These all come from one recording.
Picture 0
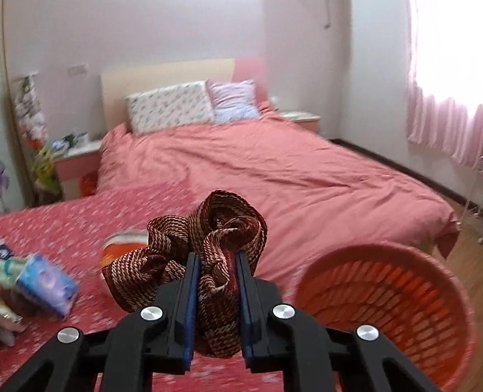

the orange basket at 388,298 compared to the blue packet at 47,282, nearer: The blue packet.
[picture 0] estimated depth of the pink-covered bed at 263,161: 1414 mm.
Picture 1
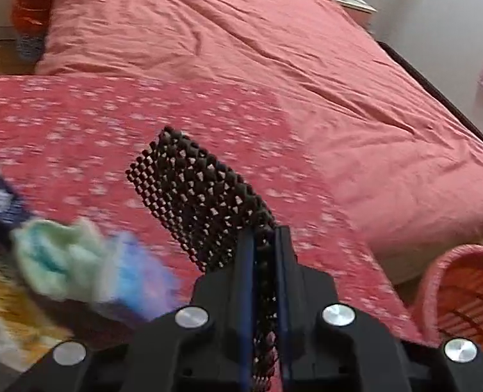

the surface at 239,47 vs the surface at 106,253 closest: The surface at 106,253.
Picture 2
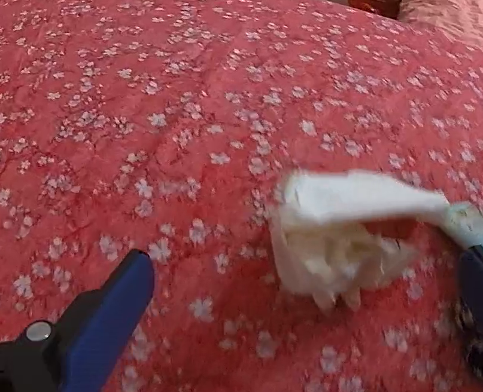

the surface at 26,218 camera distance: 180 mm.
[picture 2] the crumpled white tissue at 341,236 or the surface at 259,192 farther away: The surface at 259,192.
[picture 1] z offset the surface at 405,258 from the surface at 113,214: 553 mm.
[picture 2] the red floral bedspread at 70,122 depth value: 226 mm.
